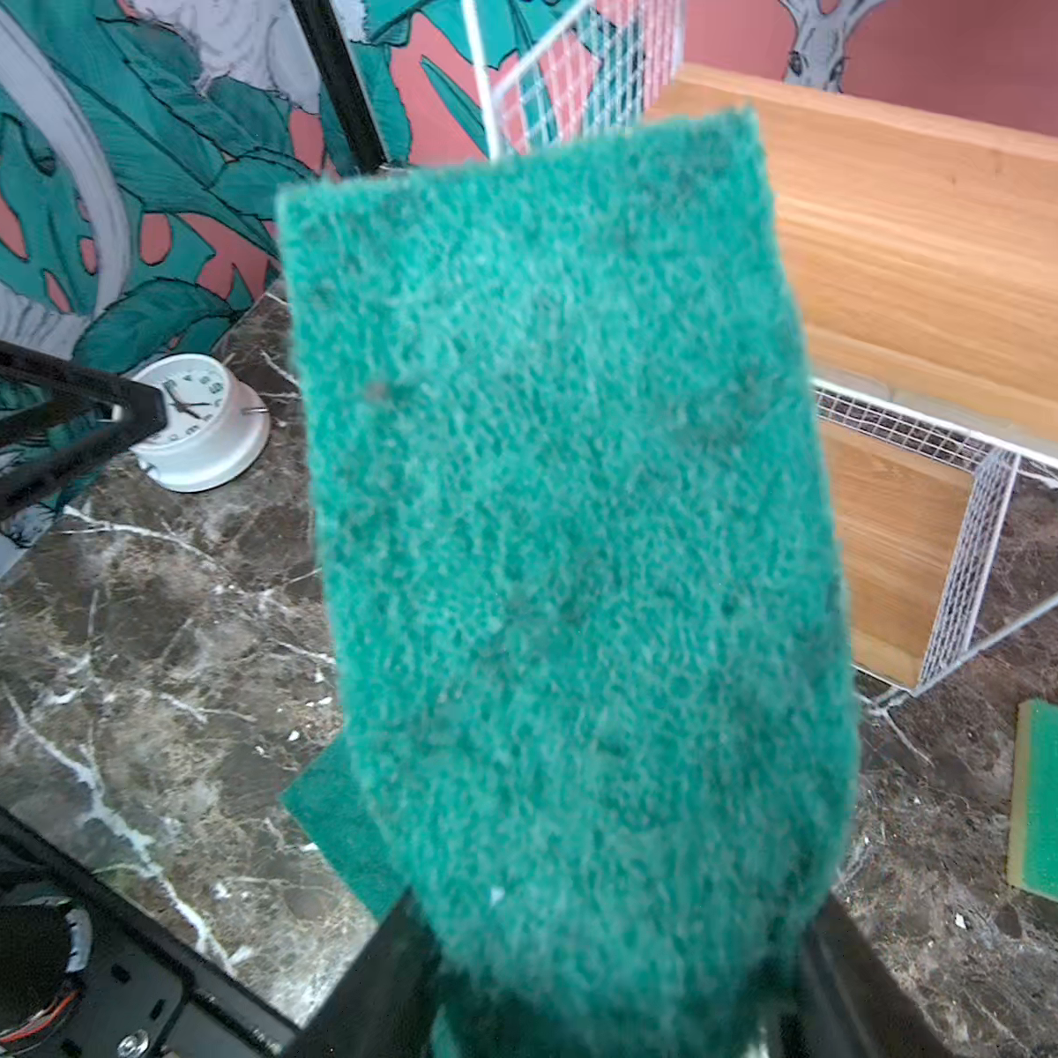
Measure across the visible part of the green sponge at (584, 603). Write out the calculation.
Real span ≈ 6.2 cm
Edges: (335, 637), (838, 569)
Span in the image = √((838 - 335)² + (637 - 569)²) = 508 px
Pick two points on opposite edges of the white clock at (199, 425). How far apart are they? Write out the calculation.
Real span ≈ 11.9 cm
Edges: (199, 490), (201, 355)
Span in the image = √((201 - 199)² + (490 - 355)²) = 135 px
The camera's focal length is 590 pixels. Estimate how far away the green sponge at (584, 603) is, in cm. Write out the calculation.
Depth = focal length × real span / span in the image = 590 × 6.2 / 508 = 7.2 cm
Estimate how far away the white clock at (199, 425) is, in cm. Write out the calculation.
Depth = focal length × real span / span in the image = 590 × 11.9 / 135 = 52.0 cm
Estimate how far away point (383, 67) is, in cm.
68.2
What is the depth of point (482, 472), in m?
0.074
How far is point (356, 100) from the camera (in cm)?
71.8
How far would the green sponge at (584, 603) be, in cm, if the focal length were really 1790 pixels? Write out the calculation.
Depth = focal length × real span / span in the image = 1790 × 6.2 / 508 = 21.8 cm
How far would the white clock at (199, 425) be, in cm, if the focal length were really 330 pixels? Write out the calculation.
Depth = focal length × real span / span in the image = 330 × 11.9 / 135 = 29.1 cm
